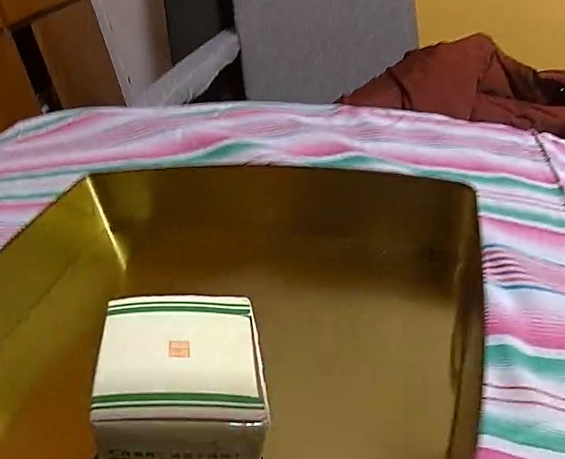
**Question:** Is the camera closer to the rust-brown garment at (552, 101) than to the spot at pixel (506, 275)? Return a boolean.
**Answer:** false

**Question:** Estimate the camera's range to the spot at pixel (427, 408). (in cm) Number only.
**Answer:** 19.9

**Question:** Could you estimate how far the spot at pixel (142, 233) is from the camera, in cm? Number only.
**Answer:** 34.6

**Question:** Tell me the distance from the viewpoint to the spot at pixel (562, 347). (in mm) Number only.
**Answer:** 216

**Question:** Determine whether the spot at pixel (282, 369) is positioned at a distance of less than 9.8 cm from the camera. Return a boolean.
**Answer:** false

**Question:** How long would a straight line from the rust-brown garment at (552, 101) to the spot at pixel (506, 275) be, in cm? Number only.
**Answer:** 41.7

